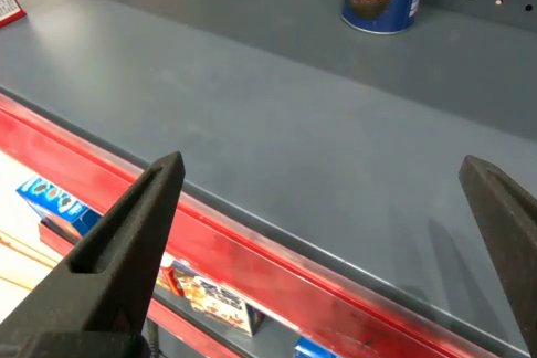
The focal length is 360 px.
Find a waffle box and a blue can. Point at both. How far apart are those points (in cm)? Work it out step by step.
Waffle box: at (216, 302), depth ≈ 50.0 cm
Blue can: at (380, 9), depth ≈ 30.8 cm
Offset across the image ≈ 36.7 cm
Depth offset = 50.0 − 30.8 = 19.2 cm
Total distance = √(offset across the image² + depth offset²) = √(36.7² + 19.2²) = 41.4 cm
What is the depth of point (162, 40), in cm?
29.9
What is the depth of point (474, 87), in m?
0.285
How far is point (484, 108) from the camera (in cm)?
27.3
